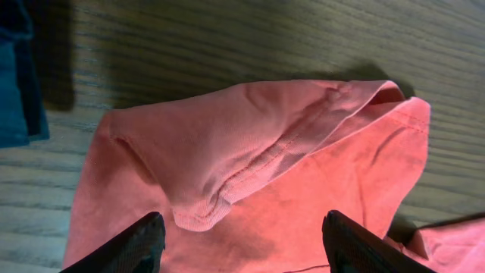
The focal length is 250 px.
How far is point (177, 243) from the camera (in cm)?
13.8
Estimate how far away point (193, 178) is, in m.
0.113
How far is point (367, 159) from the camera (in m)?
0.159
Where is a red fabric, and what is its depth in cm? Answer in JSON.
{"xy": [253, 155], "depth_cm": 13.2}
